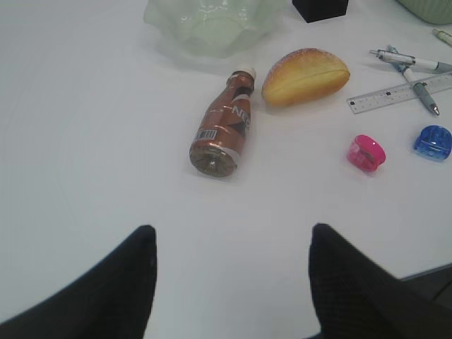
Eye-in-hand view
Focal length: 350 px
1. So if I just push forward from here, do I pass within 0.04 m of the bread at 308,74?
no
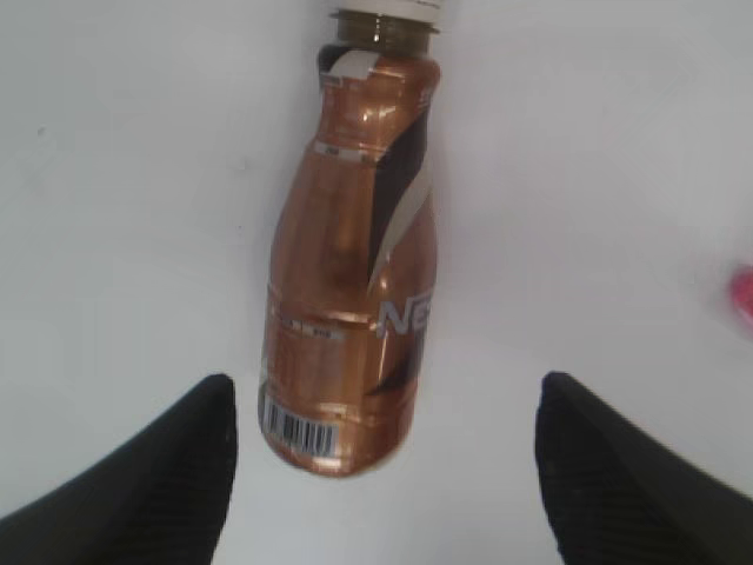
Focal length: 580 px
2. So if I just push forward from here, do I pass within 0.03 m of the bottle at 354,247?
yes
